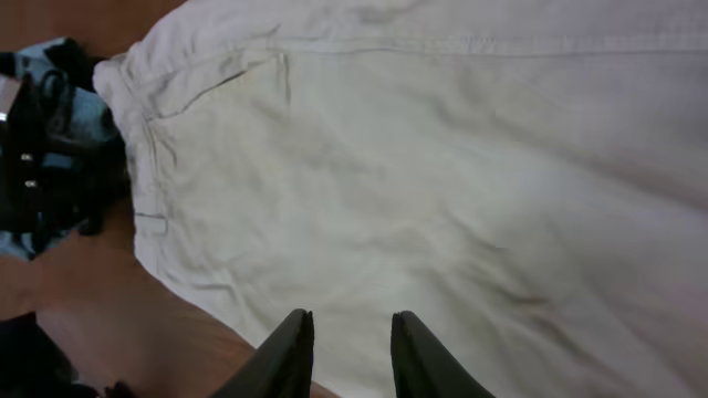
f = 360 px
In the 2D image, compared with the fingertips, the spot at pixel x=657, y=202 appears higher.
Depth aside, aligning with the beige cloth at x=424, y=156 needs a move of 0.045 m to the right and 0.001 m up.
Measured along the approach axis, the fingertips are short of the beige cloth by 0.143 m.
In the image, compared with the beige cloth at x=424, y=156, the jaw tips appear lower.
